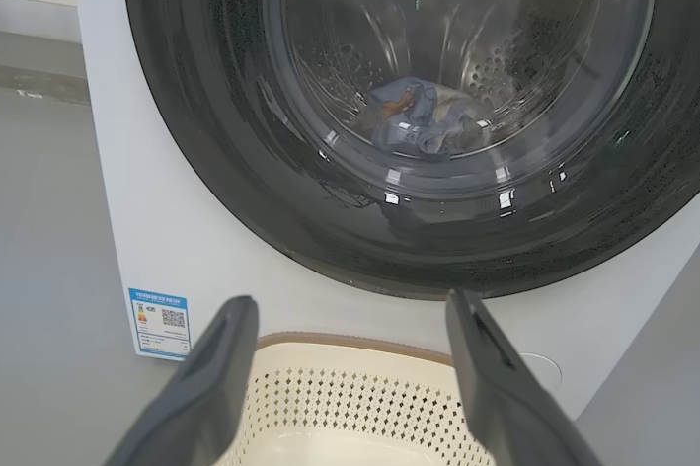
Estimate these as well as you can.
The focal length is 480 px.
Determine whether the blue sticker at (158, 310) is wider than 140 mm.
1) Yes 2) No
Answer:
2
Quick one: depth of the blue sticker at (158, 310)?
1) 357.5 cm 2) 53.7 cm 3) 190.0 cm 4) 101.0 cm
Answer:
2
